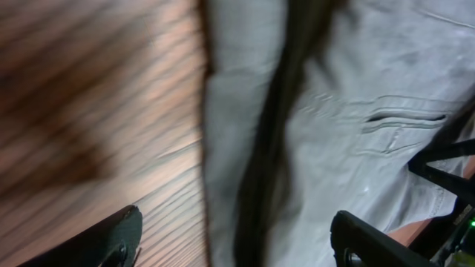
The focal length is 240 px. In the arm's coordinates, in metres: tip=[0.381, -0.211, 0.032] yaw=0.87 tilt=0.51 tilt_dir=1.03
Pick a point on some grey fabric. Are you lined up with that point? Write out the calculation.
Grey fabric: pixel (388, 81)
Going straight down, the gripper lands at: (199, 172)
Error right in the picture ≈ 0.147 m
Error up in the picture ≈ 0.038 m
Picture right, in the arm's axes = (cos(yaw), sin(yaw)) = (cos(0.87), sin(0.87)) = (0.645, 0.764)
Picture up, in the arm's axes = (-sin(yaw), cos(yaw)) = (-0.764, 0.645)
Move = error right × picture right + error up × picture up = 0.147 × (0.645, 0.764) + 0.038 × (-0.764, 0.645) = (0.066, 0.137) m
Goal = tip + move = (0.381, -0.211) + (0.066, 0.137) = (0.447, -0.074) m
Distance to move = √(0.066² + 0.137²) = 0.152 m
Lined up (within 0.02 m)? 0.152 ≥ 0.02, so no
